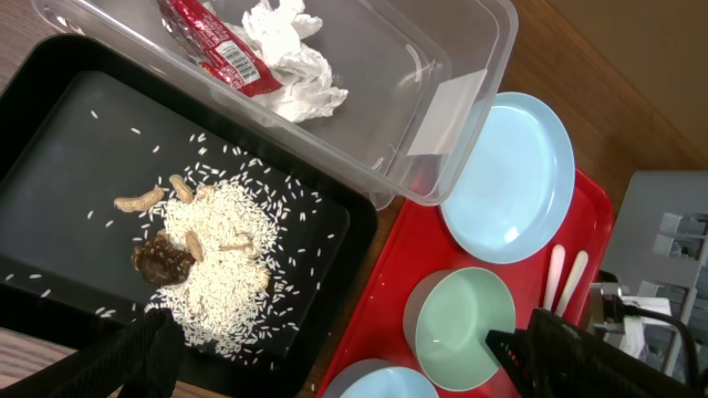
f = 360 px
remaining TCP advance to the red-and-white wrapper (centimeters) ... 19
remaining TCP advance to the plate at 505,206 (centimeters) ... 30
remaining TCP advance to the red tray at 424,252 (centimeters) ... 24
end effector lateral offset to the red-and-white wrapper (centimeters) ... left 9
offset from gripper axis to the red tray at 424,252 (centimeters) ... right 7; down 14
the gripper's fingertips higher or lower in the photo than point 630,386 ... higher
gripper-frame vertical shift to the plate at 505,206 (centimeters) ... down 12
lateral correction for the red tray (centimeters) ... right 7
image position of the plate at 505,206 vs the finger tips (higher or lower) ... higher
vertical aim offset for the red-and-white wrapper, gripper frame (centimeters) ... up 5
